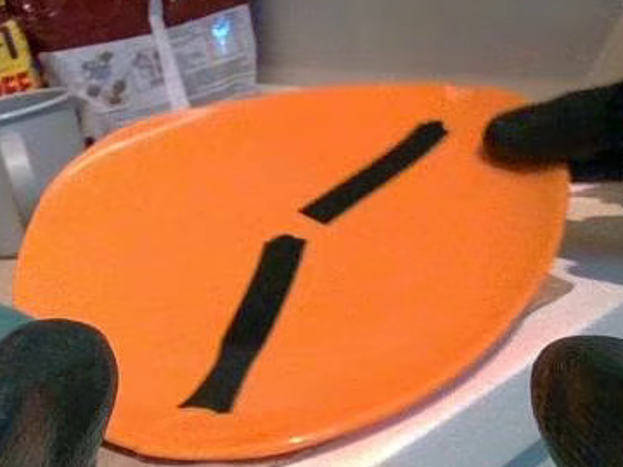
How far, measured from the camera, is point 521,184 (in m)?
0.28

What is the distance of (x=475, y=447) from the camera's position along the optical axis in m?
0.22

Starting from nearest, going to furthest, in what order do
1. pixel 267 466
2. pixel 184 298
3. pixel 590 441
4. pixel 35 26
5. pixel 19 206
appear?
1. pixel 590 441
2. pixel 267 466
3. pixel 184 298
4. pixel 19 206
5. pixel 35 26

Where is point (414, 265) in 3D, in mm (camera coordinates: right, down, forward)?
(38, 12, 267)

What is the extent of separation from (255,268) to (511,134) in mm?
113

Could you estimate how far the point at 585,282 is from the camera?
270mm

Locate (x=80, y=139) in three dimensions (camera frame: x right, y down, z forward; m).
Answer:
(-0.128, -0.052, 0.389)

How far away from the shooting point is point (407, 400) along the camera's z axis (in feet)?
0.67

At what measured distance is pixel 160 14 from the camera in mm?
497

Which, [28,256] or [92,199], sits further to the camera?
[92,199]

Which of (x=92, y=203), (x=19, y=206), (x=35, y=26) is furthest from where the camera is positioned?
(x=35, y=26)

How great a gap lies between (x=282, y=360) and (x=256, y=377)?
0.01m

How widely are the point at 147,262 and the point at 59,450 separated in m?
0.23

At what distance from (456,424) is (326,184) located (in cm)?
14.9

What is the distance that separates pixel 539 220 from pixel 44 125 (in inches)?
10.14

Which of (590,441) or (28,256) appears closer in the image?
(590,441)

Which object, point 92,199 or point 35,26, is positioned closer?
point 92,199

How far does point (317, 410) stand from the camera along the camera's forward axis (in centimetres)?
20.9

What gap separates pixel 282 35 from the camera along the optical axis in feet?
1.79

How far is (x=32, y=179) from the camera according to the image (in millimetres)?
378

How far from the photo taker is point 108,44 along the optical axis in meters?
0.47

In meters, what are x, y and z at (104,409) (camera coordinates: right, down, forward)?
(-0.029, 0.024, 0.095)

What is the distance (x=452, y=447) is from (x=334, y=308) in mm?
68
